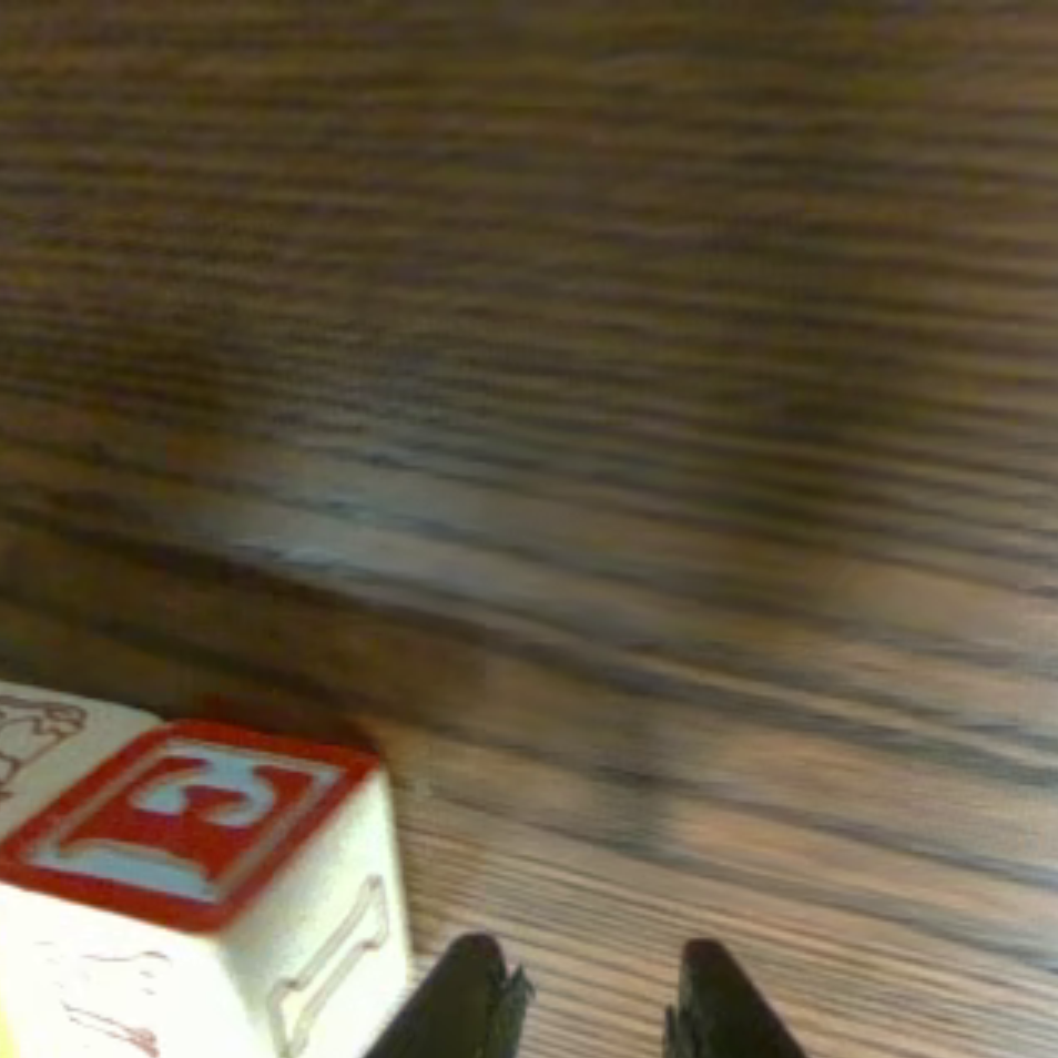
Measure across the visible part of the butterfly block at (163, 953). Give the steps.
Actual size ≈ 4.0 cm
Edges: (4, 975), (403, 921)
Size in the image = √((403 − 4)² + (975 − 921)²) = 403 px
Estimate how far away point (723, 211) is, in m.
0.083
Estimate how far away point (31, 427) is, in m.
0.117
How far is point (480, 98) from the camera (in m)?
0.086
